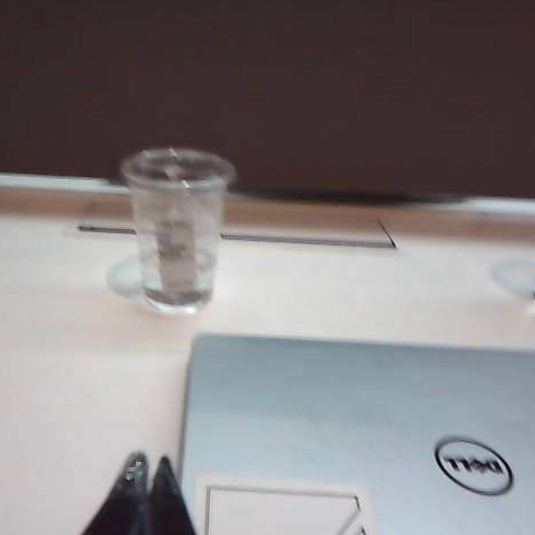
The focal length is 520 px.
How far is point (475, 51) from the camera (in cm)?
59.7
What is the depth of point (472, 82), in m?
0.614
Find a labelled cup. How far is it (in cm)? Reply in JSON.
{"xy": [176, 227], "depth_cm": 41.5}
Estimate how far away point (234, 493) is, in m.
0.269
